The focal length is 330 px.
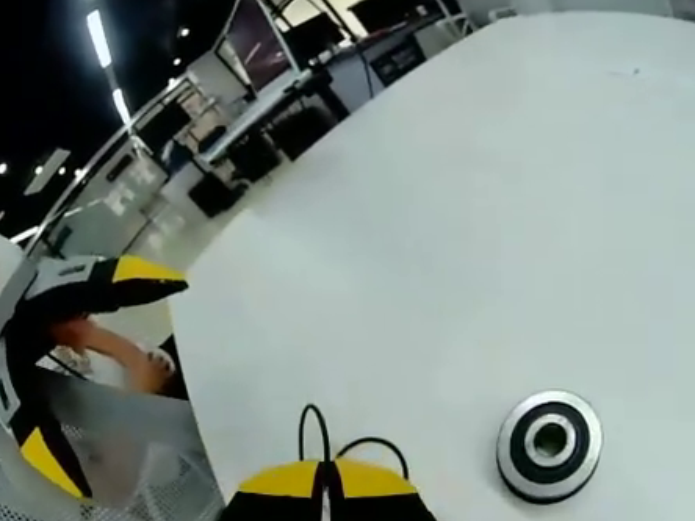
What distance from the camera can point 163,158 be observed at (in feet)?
9.868

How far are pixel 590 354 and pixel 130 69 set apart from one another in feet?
15.800

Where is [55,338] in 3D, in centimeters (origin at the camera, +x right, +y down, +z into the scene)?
(-21.7, 5.2, 17.1)

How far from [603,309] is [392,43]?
2095mm

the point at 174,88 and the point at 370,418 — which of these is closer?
the point at 370,418

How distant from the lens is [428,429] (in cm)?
13.7

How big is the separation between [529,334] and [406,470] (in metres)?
0.088

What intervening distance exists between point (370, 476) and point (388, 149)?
0.358 metres

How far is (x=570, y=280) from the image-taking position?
0.148 meters

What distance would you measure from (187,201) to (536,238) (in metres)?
3.547

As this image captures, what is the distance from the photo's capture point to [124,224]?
13.531 feet

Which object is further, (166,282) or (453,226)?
(453,226)

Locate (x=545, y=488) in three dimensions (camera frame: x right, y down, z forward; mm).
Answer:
(70, 75, 78)

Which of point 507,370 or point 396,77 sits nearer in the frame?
point 507,370

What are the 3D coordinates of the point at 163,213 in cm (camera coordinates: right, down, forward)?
(-260.8, -73.1, 419.7)

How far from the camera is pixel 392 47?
1.719m

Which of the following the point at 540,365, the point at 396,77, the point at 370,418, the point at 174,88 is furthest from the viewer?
the point at 174,88

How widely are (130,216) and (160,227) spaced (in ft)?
1.973

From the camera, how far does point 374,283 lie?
0.230 m

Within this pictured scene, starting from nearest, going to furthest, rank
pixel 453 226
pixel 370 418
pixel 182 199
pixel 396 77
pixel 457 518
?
pixel 457 518, pixel 370 418, pixel 453 226, pixel 396 77, pixel 182 199

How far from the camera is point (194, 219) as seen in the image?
3280mm

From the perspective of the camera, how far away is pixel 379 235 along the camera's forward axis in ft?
0.876

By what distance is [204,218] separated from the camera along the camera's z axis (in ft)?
10.845
